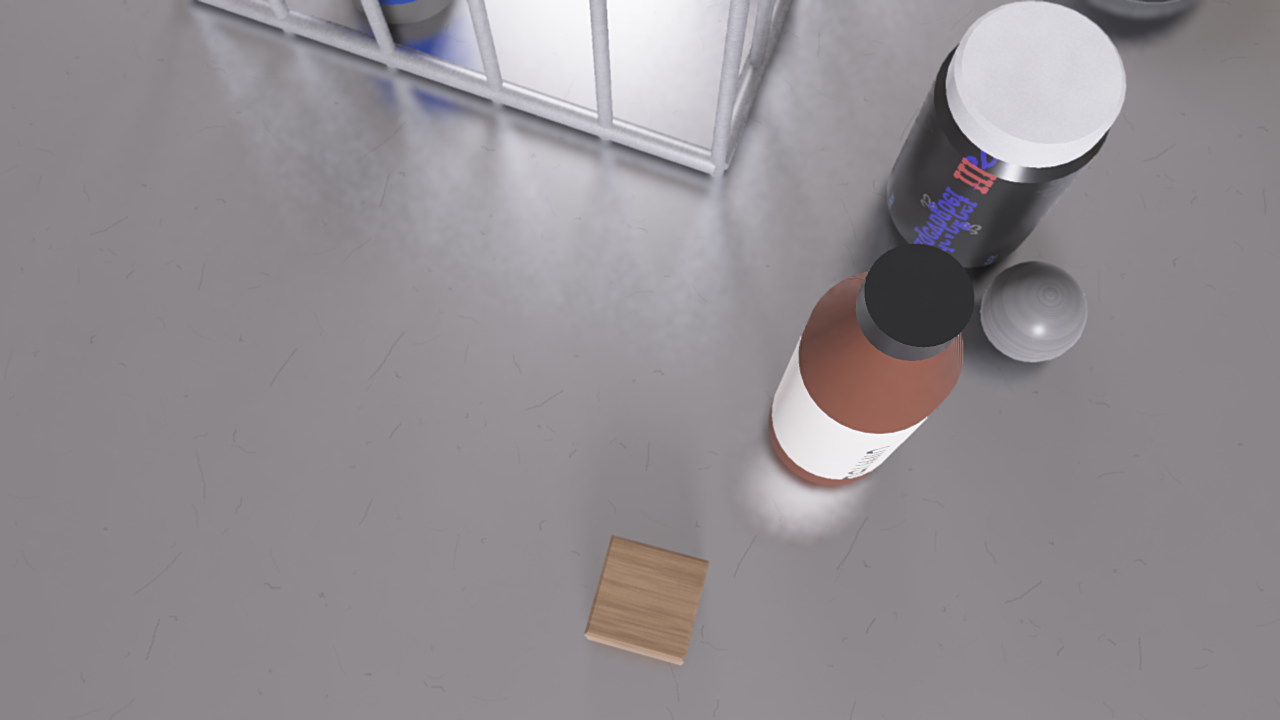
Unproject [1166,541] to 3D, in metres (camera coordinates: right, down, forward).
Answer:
(0.205, 0.071, 0.444)

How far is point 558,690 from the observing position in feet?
1.406

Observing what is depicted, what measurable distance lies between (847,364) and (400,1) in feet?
0.909

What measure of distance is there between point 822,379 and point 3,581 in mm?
326

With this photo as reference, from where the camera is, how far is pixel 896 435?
0.369 m

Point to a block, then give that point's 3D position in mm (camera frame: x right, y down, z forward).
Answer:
(646,600), at (2, 85, 402)

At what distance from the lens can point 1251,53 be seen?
50.5 centimetres

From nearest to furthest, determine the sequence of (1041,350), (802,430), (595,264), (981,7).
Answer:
(802,430) < (1041,350) < (595,264) < (981,7)

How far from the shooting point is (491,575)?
44.1cm

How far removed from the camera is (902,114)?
0.497 meters

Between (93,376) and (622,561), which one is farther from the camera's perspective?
(93,376)

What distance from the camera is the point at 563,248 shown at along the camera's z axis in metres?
0.479

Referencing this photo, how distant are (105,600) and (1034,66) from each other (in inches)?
15.47

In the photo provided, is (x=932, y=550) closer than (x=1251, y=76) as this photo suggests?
Yes

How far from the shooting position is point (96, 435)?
0.457 meters

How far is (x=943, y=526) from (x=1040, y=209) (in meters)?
0.127

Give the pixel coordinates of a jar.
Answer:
[1005, 130]

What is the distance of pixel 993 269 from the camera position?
476 mm

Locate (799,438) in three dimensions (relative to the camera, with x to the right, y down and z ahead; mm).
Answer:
(57, 28, 409)
